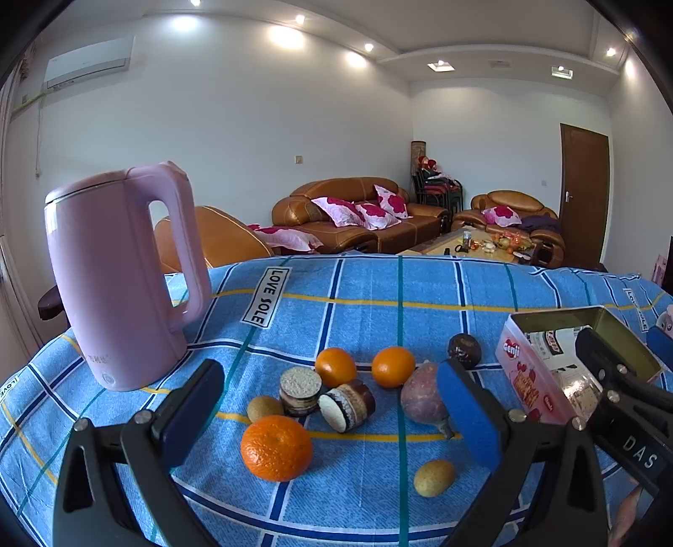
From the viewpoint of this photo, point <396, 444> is 0.16 m away.
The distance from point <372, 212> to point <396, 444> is 2.46 m.
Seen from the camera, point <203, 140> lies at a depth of 1.73 m.
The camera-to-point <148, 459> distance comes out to 0.04 m.
